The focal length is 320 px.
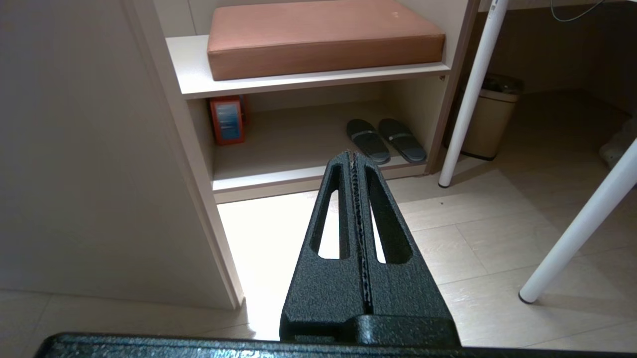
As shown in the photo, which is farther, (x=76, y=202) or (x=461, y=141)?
(x=461, y=141)

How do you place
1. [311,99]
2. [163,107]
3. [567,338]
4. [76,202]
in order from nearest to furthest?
[163,107], [76,202], [567,338], [311,99]

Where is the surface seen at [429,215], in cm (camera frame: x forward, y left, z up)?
(110.8, -37.7, -11.8)

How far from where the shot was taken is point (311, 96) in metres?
1.47

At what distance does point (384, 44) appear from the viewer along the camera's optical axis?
938 millimetres

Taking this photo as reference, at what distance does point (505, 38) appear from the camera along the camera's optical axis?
1.52m

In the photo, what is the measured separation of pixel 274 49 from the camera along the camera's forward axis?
88.9 cm

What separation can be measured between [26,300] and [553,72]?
240.4 cm

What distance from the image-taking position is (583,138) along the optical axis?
1.40 meters

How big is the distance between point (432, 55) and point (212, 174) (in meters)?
0.84

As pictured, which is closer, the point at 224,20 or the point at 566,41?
the point at 224,20

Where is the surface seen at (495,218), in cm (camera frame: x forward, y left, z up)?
(108.8, -59.6, -12.8)

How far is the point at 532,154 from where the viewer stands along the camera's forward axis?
52.61 inches

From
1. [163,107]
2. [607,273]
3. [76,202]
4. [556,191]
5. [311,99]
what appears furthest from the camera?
[311,99]

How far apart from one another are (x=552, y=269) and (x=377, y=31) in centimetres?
78.5

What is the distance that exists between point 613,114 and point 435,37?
121.8 centimetres

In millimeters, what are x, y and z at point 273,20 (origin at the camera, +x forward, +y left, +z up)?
(1032, 152, 517)

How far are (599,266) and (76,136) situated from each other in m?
1.32

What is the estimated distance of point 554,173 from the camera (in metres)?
1.24

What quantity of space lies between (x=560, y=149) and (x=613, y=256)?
1.805ft

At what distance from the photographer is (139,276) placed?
0.77 meters

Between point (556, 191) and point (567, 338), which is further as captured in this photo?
point (556, 191)

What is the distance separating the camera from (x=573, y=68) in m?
1.73
